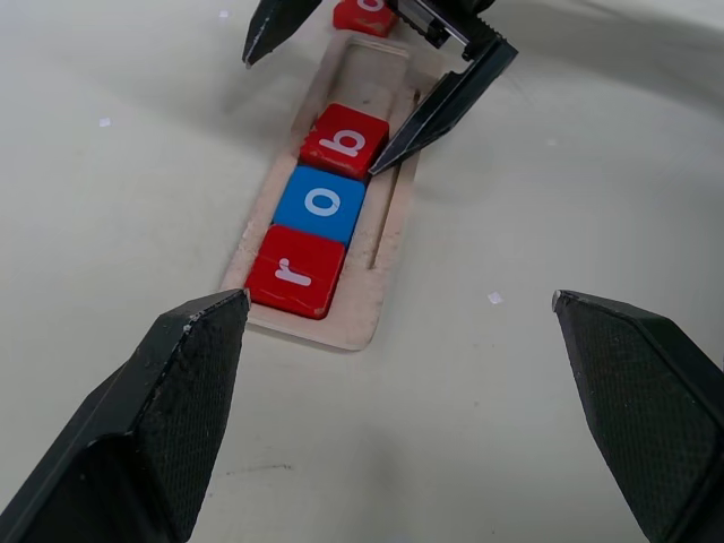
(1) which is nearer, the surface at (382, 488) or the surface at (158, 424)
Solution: The surface at (158, 424).
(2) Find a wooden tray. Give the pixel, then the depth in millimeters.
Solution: (385, 242), 183 millimeters
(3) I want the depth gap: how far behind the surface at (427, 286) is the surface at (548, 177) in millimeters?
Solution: About 31 millimeters.
